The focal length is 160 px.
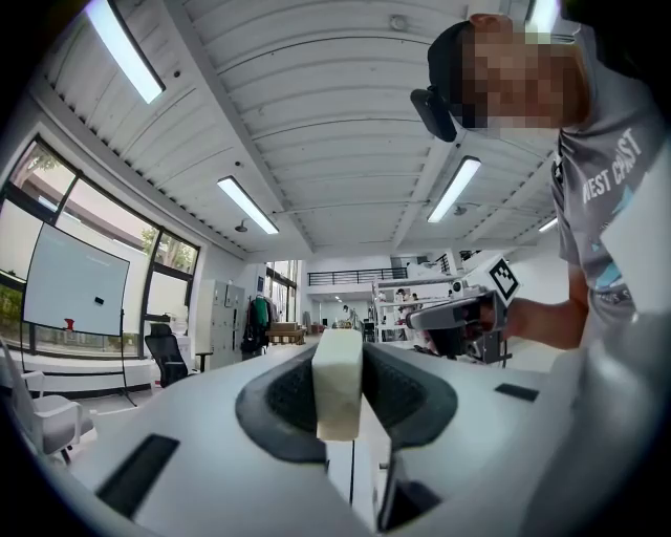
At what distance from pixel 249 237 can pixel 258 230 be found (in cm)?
48.2

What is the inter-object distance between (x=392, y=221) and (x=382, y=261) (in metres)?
2.285

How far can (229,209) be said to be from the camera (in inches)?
87.51

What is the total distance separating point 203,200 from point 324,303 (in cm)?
471.1

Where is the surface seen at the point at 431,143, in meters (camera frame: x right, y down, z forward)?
(1.011, -1.343, 1.301)

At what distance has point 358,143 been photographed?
1.387 meters

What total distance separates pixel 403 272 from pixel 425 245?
5.238ft

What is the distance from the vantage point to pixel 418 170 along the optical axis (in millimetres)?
1693

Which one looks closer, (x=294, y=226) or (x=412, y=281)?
(x=294, y=226)

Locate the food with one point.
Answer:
(338, 382)

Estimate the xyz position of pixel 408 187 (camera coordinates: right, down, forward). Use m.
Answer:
(0.991, -1.127, 1.985)

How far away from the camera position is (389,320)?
2.749 meters

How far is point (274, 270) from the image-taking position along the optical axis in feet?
15.654

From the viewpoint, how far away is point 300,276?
16.494ft

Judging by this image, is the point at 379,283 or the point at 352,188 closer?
the point at 352,188

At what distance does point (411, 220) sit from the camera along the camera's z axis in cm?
244.6

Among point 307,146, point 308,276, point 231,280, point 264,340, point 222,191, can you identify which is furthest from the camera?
point 308,276

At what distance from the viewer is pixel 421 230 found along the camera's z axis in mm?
3113
